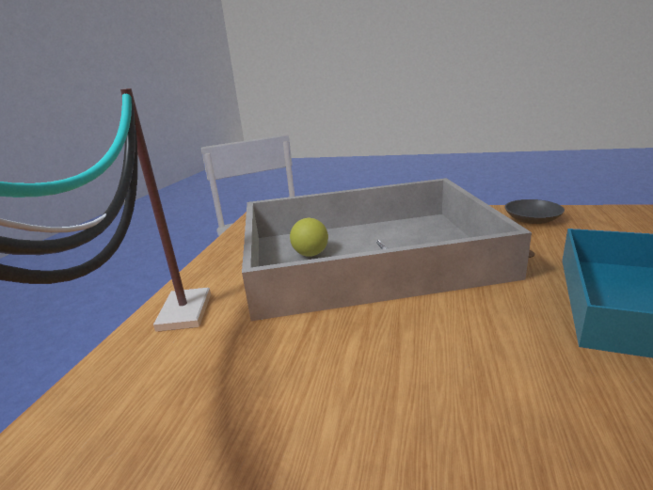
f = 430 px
point x=413, y=186 observed depth: 848 millimetres
the bowl at x=533, y=211 observed depth: 852 millimetres
point x=2, y=398 observed depth: 1785 millimetres
point x=290, y=276 observed depth: 564 millimetres
